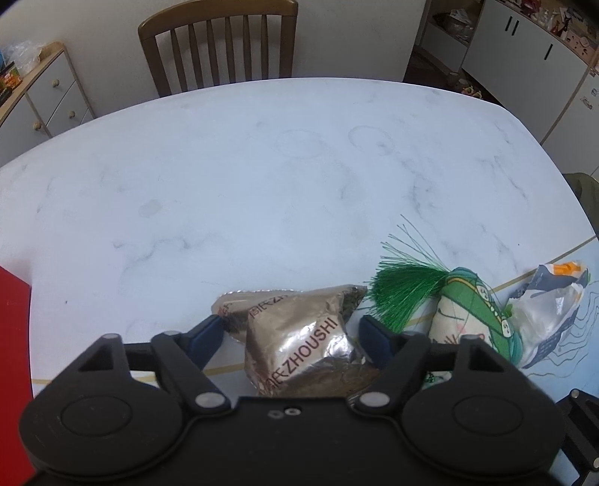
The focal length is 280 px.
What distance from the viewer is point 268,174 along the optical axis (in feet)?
0.732

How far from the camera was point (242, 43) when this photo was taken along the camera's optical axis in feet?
2.195

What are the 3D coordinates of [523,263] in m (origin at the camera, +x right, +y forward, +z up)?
(0.218, 0.199, -0.008)

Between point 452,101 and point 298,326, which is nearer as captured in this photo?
point 298,326

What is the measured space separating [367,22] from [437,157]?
0.893 meters

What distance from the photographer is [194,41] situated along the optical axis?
0.610 m

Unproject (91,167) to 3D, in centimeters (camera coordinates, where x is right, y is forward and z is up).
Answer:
(-21.2, 22.6, 9.3)

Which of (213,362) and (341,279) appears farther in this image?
(341,279)

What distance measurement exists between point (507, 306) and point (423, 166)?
0.498 ft

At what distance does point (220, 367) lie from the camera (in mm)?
157

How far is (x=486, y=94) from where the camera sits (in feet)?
5.192

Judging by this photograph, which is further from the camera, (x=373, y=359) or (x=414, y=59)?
(x=414, y=59)

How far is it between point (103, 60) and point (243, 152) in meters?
0.888

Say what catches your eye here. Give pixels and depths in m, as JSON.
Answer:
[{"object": "silver foil packet", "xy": [300, 344], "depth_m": 0.121}, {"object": "table", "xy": [262, 179], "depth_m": 0.221}]

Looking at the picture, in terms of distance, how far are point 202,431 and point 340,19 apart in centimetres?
109.9

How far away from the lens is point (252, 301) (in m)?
0.147

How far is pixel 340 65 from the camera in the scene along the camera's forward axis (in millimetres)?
890

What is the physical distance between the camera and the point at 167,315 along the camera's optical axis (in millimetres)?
169
